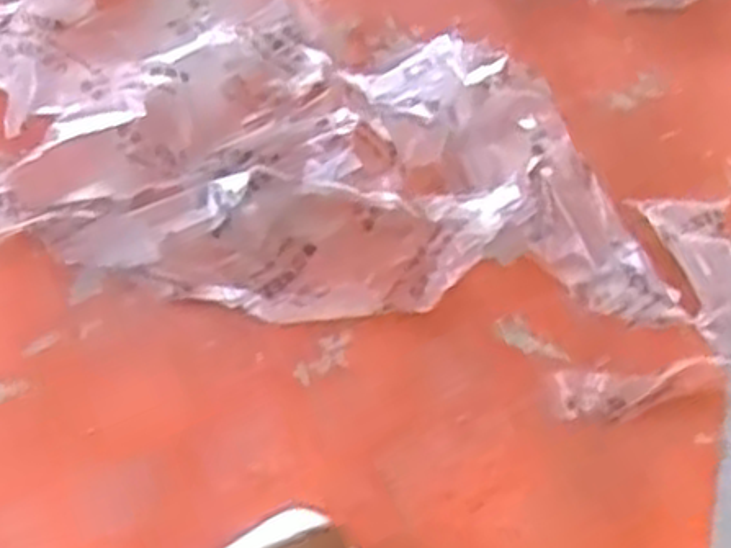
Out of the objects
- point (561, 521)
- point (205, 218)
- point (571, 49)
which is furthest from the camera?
point (571, 49)

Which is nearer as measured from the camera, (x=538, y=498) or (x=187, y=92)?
(x=538, y=498)

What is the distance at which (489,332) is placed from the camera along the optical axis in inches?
24.68

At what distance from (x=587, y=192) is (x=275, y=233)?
176mm

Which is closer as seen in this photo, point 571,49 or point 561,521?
point 561,521

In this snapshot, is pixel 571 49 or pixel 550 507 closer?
pixel 550 507

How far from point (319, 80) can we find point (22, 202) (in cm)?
19.4

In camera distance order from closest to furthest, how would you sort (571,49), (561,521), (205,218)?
(561,521) < (205,218) < (571,49)

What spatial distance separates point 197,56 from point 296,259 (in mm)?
138

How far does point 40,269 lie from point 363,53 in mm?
272

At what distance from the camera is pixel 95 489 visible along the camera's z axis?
21.55 inches

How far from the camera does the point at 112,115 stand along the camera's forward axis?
637 millimetres

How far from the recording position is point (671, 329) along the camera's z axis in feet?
2.04

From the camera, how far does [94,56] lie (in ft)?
2.23

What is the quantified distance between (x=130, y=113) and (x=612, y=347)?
11.70 inches

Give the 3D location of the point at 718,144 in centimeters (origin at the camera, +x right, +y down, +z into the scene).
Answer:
(22.0, -8.1, 72.8)

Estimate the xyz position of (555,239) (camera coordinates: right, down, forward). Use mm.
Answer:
(103, -19, 634)

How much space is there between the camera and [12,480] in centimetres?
54.3

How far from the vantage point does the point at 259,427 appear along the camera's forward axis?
579 mm

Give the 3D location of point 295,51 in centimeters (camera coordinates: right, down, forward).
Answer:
(-4.3, -13.6, 68.9)

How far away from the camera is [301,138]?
67.1 cm

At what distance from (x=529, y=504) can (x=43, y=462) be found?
237 millimetres

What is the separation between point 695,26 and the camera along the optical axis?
0.79m
